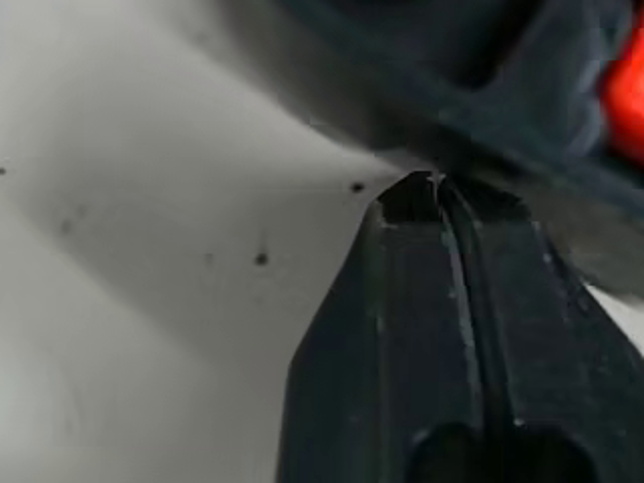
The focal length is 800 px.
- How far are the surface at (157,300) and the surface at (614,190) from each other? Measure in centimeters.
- 5.6 centimeters
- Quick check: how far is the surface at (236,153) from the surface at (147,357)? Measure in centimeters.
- 2.8 centimeters
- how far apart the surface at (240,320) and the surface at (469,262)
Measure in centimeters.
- 3.3 centimeters
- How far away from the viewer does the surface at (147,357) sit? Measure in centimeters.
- 9.9 centimeters
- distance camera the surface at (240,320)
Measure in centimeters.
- 10.0 centimeters
